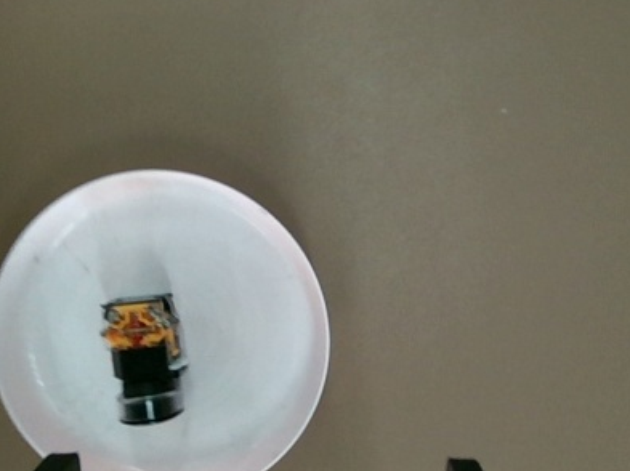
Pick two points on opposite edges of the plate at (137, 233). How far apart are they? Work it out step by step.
Real span ≈ 18.7 cm
Edges: (19, 236), (298, 435)
Apparent span = √((298 - 19)² + (435 - 236)²) = 343 px
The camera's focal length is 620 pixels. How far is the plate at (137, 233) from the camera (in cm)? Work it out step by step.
Distance = focal length · real span / apparent span = 620 · 18.7 / 343 = 33.8 cm
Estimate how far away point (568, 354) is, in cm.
36.0
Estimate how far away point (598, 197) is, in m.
0.35
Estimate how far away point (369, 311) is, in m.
0.36
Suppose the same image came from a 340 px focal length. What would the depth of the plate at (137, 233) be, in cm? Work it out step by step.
Distance = focal length · real span / apparent span = 340 · 18.7 / 343 = 18.5 cm
